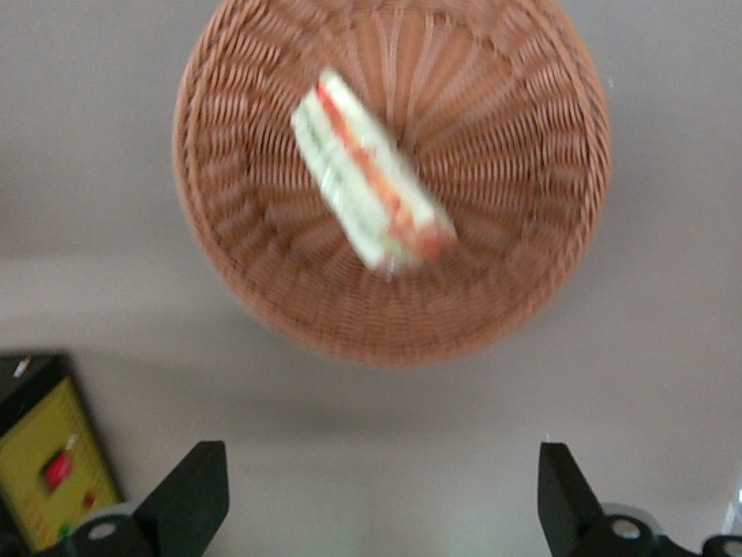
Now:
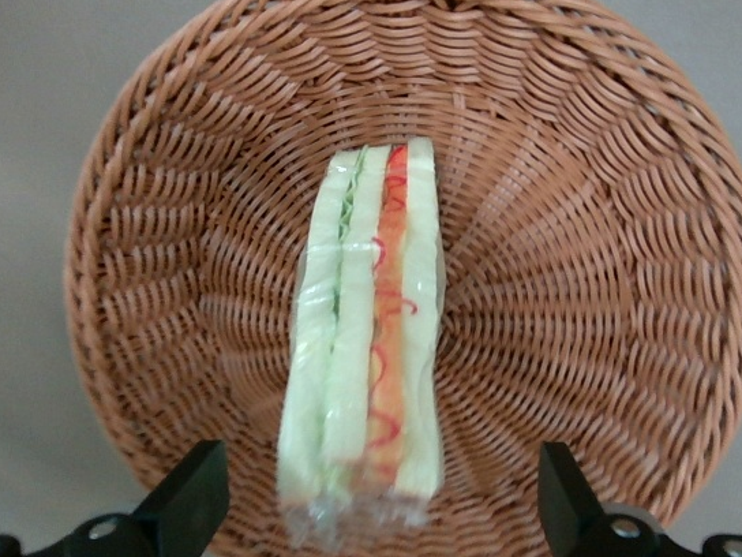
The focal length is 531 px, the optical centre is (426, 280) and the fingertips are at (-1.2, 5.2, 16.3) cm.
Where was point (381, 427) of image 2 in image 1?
[392, 205]
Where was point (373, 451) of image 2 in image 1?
[394, 216]
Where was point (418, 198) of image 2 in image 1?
[341, 101]
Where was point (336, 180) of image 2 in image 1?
[300, 126]
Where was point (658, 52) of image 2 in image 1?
out of view
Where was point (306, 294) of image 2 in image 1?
[324, 182]
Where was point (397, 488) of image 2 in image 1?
[417, 226]
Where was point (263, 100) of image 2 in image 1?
[236, 118]
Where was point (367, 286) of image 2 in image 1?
[348, 158]
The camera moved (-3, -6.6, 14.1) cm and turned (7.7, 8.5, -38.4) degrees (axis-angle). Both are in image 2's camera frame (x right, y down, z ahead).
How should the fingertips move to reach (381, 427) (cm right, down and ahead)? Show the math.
In image 1: (392, 205)
Lens distortion: small
Without the rotation = (392, 205) rotated by (-7.7, -8.5, 38.4) degrees = (350, 241)
Parallax in y = 241 - 427 = -186 px
Pixels from centre = 241 - 280 = -39 px
Depth = (focal length · move down - pixels from centre · move ahead) / parallax = (531 · (-6.6) - (-39) · 14.1) / (-186) = (-3504.6 - (-549.9)) / (-186) = -2954.7 / (-186) = 15.9 cm
Right of the camera = (x - centre x) · depth / focal length = (381 - 426) · 15.9 / 531 = -1.3 cm
Down from the camera = (y - centre y) · depth / focal length = (427 - 280) · 15.9 / 531 = 4.4 cm
From the fingertips = (right, down, depth) - fingertips = (-1.3, 4.4, 15.9) - (-1.2, 5.2, 16.3) = (-0.1, -0.8, -0.4) cm
Between the fingers? yes
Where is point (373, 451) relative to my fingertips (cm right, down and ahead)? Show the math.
In image 1: (394, 216)
Lens distortion: small
Without the rotation = (394, 216) rotated by (-7.7, -8.5, 38.4) degrees = (344, 251)
Parallax in y = 251 - 451 = -200 px
Pixels from centre = 251 - 280 = -29 px
Depth = (focal length · move down - pixels from centre · move ahead) / parallax = (531 · (-6.6) - (-29) · 14.1) / (-200) = (-3504.6 - (-408.9)) / (-200) = -3095.7 / (-200) = 15.5 cm
Right of the camera = (x - centre x) · depth / focal length = (373 - 426) · 15.5 / 531 = -1.5 cm
Down from the camera = (y - centre y) · depth / focal length = (451 - 280) · 15.5 / 531 = 5.0 cm
From the fingertips = (right, down, depth) - fingertips = (-1.5, 5.0, 15.5) - (-1.2, 5.2, 16.3) = (-0.3, -0.2, -0.8) cm
Between the fingers? yes
